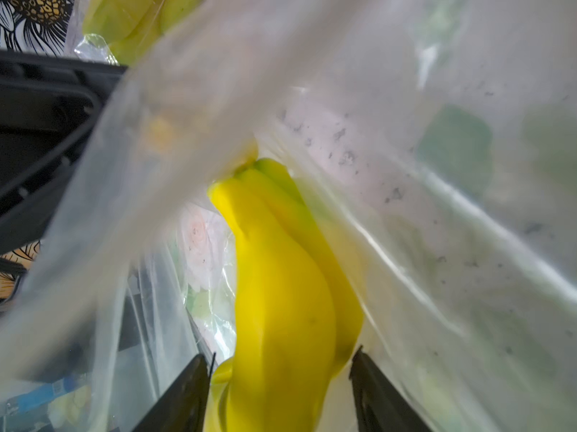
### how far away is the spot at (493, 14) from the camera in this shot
11.0 cm

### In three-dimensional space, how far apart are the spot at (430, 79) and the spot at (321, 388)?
14.2 cm

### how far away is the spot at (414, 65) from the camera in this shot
13.0 cm

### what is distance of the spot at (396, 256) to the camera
13.7 cm

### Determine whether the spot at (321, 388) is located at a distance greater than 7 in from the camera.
no

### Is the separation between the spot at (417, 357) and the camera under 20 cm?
yes

